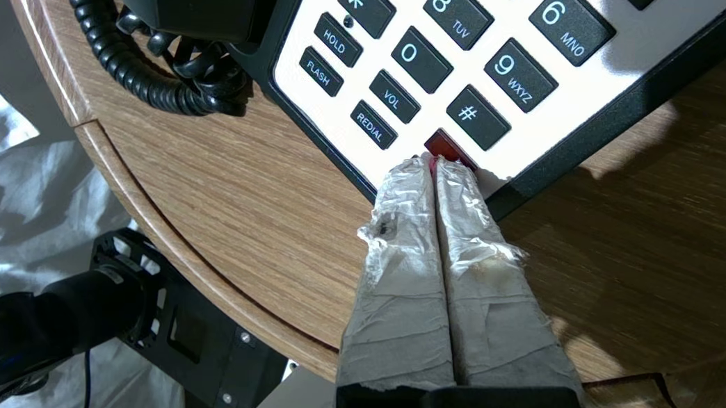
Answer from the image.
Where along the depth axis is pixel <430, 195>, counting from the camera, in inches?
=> 4.2 in
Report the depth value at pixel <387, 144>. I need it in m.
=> 0.127 m
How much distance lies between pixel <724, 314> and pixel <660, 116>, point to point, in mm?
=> 64 mm
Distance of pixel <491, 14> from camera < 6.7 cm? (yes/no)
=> no
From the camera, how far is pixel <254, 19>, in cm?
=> 12.8 cm
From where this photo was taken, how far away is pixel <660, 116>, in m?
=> 0.118 m
